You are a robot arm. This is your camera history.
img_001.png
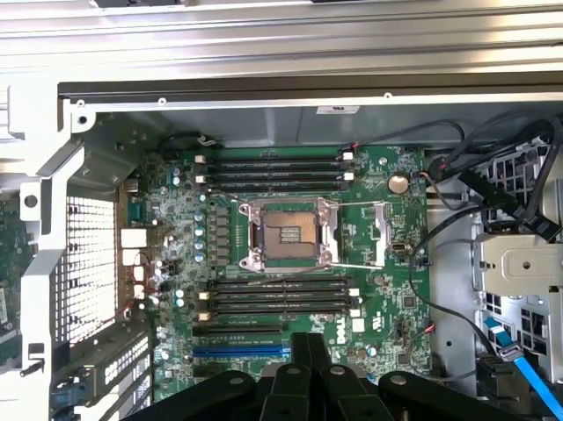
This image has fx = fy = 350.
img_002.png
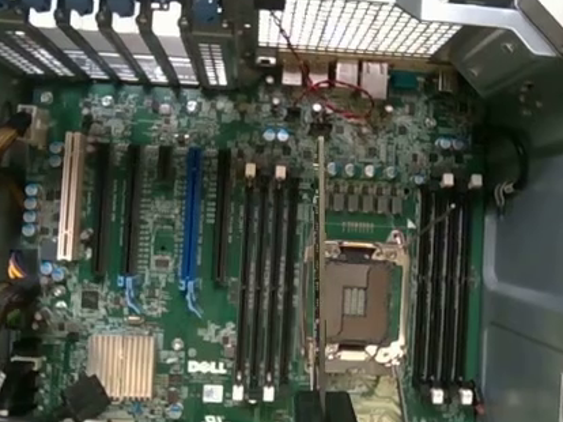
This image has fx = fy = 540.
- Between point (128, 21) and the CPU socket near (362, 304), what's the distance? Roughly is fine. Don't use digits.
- Two hundred thirty-seven millimetres.
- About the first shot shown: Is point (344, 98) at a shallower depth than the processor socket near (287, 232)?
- Yep.
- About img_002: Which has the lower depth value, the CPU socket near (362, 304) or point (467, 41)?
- Point (467, 41).
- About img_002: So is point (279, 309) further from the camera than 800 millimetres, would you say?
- Nope.
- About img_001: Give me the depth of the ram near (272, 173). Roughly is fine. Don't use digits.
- Three hundred sixty millimetres.
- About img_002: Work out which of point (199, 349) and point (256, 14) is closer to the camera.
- Point (256, 14).
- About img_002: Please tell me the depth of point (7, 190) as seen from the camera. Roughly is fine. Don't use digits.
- Three hundred fifty-five millimetres.
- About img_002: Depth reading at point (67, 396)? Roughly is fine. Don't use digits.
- Three hundred eight millimetres.
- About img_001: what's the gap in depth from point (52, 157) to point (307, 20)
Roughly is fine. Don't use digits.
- One hundred seventy-three millimetres.
